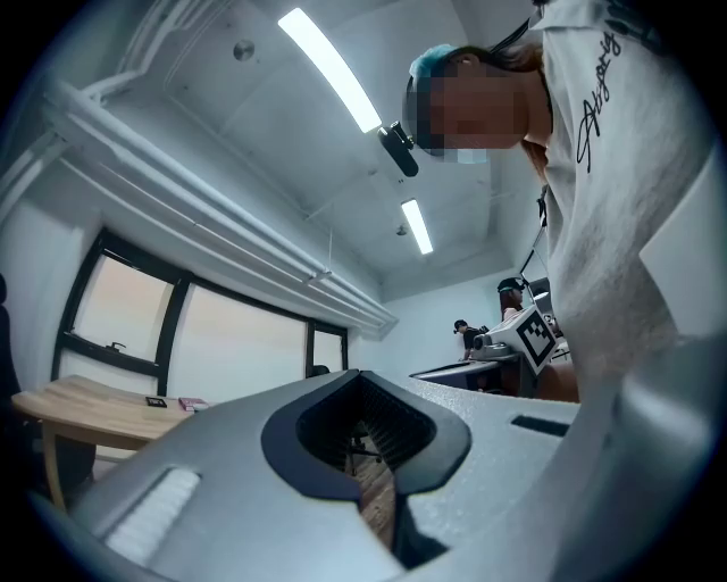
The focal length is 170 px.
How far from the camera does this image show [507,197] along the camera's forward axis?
2.296m

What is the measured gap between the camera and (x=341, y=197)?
231.9 cm

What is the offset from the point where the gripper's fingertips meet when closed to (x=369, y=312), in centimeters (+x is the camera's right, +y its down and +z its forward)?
(13.3, 40.6, 300.3)

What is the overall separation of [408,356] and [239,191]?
3.824m

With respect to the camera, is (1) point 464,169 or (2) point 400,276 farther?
(2) point 400,276

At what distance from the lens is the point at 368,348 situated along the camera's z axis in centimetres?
325.1

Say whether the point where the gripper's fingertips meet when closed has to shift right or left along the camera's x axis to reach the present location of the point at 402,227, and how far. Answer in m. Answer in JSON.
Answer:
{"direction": "right", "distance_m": 0.632}

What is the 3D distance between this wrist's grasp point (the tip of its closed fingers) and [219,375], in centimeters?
194.4

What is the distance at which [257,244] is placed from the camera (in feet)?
4.356

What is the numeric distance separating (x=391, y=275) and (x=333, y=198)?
8.193 ft

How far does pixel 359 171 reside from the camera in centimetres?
207.8

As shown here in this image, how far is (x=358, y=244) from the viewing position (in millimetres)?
3357

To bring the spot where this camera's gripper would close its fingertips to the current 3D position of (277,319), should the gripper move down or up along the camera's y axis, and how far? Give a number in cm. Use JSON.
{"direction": "down", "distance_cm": 36.8}

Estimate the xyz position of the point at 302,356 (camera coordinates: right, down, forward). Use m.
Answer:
(-0.820, 0.963, 2.221)

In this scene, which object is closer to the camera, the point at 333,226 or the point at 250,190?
the point at 250,190

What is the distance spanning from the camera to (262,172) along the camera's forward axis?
1773 millimetres

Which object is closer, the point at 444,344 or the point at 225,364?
the point at 225,364

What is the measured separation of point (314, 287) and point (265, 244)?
2.828 feet

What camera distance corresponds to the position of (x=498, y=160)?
1849mm

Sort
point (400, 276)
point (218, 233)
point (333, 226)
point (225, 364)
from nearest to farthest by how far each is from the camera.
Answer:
point (218, 233) < point (225, 364) < point (333, 226) < point (400, 276)

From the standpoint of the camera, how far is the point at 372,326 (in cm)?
359.1

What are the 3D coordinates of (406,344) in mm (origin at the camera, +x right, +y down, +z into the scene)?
(924, 1221, 3450)

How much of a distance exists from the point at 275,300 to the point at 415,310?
9.264ft

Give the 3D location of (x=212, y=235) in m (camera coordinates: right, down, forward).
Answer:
(-1.269, -0.435, 1.168)

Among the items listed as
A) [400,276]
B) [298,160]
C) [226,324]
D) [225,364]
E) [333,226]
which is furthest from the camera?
[400,276]

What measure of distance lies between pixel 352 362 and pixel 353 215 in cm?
253.9

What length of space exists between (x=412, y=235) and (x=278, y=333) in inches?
112.34
